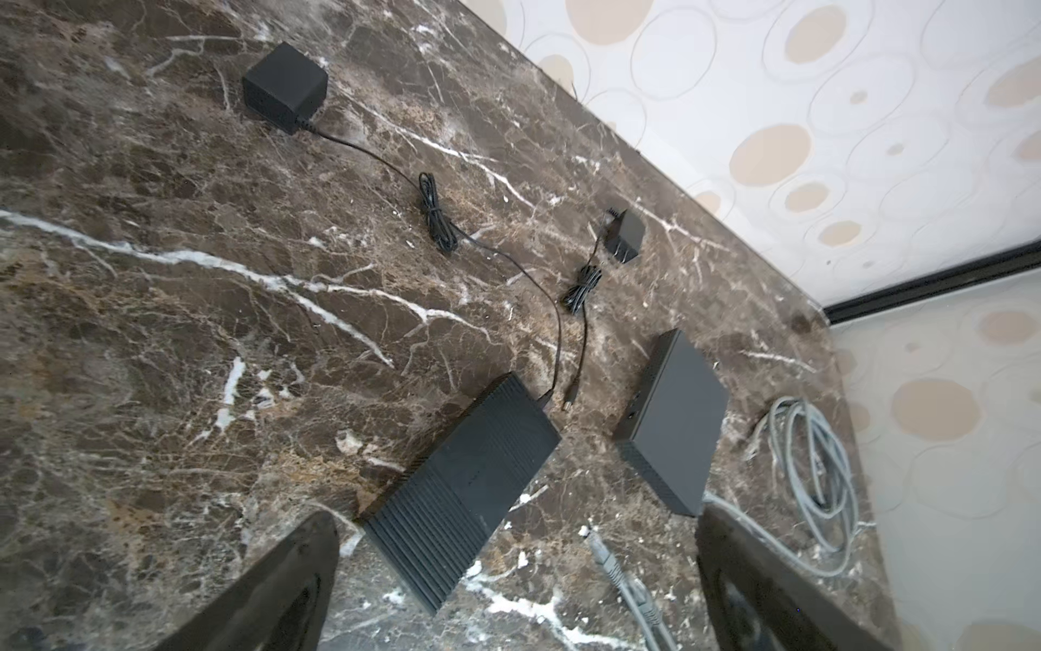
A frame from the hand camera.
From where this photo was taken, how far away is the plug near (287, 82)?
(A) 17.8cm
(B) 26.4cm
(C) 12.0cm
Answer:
B
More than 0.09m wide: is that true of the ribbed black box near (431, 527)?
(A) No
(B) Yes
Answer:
A
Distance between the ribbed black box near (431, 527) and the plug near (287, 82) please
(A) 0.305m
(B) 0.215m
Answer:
A
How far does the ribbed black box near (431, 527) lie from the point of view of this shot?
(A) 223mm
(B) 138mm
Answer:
A
